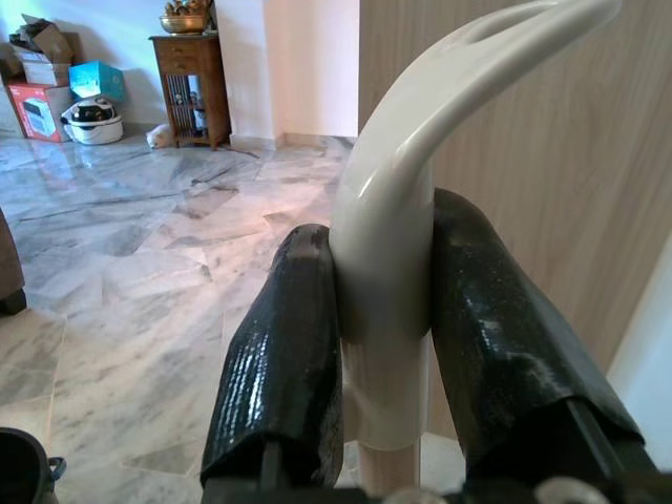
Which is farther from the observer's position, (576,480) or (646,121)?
(646,121)

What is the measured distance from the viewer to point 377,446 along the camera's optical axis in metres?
0.105

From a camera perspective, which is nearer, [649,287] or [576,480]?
[576,480]

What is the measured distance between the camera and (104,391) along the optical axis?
1.090 meters

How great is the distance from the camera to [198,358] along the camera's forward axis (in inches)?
46.38

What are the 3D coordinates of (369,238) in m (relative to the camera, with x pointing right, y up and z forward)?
(0.006, 0.001, 0.072)

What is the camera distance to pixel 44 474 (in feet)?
1.984

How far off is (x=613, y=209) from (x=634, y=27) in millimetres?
255

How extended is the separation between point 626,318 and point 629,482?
2.681 feet

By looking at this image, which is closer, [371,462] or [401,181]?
[401,181]

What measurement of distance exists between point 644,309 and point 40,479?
952mm

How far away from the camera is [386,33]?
614 mm

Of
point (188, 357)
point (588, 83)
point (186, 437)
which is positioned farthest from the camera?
point (188, 357)

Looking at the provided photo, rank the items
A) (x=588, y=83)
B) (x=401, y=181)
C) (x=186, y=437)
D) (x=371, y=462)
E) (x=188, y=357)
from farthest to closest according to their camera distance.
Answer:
(x=188, y=357) → (x=186, y=437) → (x=588, y=83) → (x=371, y=462) → (x=401, y=181)

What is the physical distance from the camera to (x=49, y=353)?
121.5 cm

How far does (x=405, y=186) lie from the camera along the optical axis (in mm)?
68

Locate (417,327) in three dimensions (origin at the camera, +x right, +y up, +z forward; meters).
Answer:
(0.016, -0.016, 0.086)

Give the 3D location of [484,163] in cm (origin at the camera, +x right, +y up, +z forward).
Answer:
(23.4, 12.9, 67.2)

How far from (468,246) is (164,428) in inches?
42.89

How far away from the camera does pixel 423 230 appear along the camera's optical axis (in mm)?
73

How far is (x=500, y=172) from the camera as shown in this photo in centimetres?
67.3

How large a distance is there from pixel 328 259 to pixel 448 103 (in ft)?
0.108
